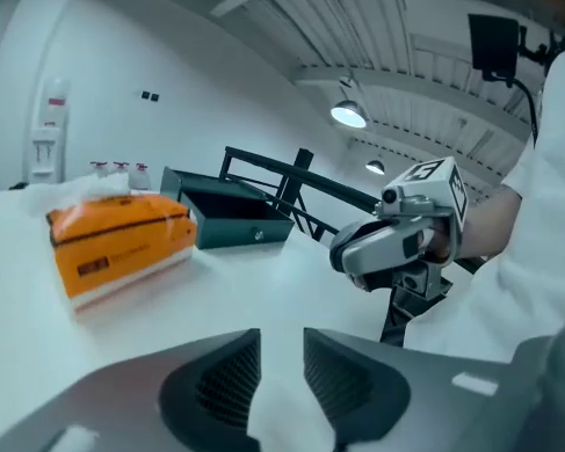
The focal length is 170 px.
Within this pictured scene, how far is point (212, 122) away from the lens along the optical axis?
8.100 ft

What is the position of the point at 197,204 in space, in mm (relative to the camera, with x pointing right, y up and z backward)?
(-189, 50, -370)

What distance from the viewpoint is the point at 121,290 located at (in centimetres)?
15.4

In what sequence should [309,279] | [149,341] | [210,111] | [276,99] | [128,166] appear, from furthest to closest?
[276,99] > [210,111] > [128,166] > [309,279] > [149,341]

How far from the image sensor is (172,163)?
2.356m

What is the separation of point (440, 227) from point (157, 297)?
1.019 ft

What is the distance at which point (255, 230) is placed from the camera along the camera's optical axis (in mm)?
362

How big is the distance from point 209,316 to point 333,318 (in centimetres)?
19.1

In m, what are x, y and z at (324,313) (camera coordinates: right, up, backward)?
(0.068, -0.141, -0.258)

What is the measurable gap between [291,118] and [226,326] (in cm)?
389.0

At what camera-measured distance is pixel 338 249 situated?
0.142 meters

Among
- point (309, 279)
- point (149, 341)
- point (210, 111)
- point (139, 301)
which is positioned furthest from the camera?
point (210, 111)

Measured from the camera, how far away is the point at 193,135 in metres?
2.375

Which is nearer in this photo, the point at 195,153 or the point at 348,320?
the point at 348,320

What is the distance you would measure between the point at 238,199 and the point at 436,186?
0.399 metres

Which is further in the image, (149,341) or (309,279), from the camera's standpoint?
(309,279)

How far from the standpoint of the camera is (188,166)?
2524 mm

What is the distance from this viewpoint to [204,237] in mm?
285

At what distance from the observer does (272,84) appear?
2747mm

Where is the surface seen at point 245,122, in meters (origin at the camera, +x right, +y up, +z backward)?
(-0.628, 1.795, -2.781)

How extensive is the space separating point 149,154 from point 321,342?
2985 millimetres
